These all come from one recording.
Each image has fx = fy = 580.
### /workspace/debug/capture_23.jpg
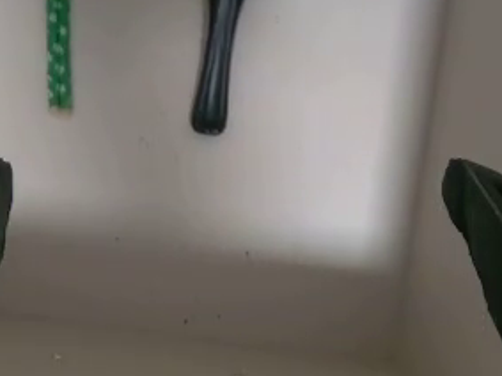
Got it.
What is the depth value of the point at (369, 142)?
It's about 342 millimeters away.
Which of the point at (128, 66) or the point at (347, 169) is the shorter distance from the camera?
the point at (128, 66)
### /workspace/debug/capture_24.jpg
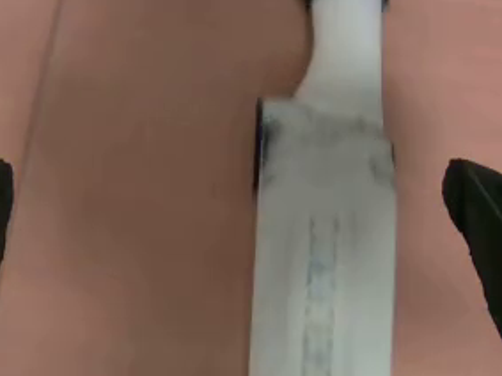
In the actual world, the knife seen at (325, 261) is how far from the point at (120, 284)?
Around 71 millimeters, point to point.
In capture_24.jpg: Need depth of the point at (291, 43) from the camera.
Roughly 227 millimeters from the viewpoint.
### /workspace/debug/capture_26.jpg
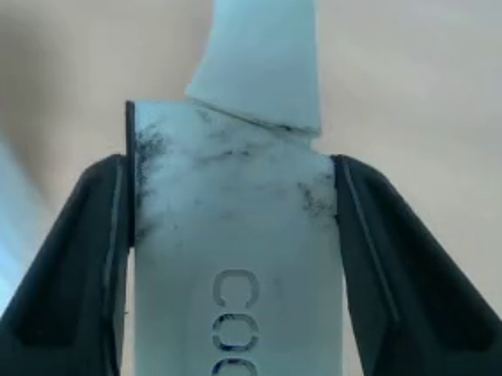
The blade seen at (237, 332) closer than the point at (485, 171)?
Yes.
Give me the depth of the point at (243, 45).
Estimated at 148 millimeters.
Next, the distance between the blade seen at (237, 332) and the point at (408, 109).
That's roughly 436 millimeters.
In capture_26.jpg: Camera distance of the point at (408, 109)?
Around 532 millimeters.
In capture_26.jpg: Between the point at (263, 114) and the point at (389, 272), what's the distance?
The distance is about 54 millimeters.
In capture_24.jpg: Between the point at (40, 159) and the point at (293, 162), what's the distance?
~93 millimeters
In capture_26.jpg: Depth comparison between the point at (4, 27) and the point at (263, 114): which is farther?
The point at (4, 27) sits farther back.
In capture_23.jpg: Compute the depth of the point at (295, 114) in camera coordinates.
About 331 millimeters from the camera.
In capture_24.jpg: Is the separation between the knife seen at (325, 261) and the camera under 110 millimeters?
No.
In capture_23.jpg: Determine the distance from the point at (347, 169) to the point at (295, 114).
roughly 44 millimeters
